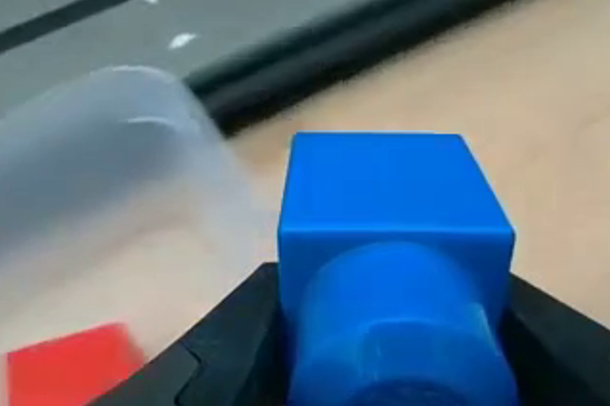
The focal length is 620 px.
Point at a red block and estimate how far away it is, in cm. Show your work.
Pixel: (64, 370)
Edge pixels: (8, 391), (143, 355)
Apparent span = √((143 − 8)² + (391 − 355)²) = 140 px
True span ≈ 3.4 cm
Distance = focal length × true span ÷ apparent span = 620 × 3.4 ÷ 140 = 15.1 cm
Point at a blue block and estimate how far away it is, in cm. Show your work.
Pixel: (394, 228)
Edge pixels: (286, 315), (500, 313)
Apparent span = √((500 − 286)² + (315 − 313)²) = 214 px
True span ≈ 2.9 cm
Distance = focal length × true span ÷ apparent span = 620 × 2.9 ÷ 214 = 8.4 cm
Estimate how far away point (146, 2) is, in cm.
155.8
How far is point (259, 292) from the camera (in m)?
0.09
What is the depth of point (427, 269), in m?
0.08
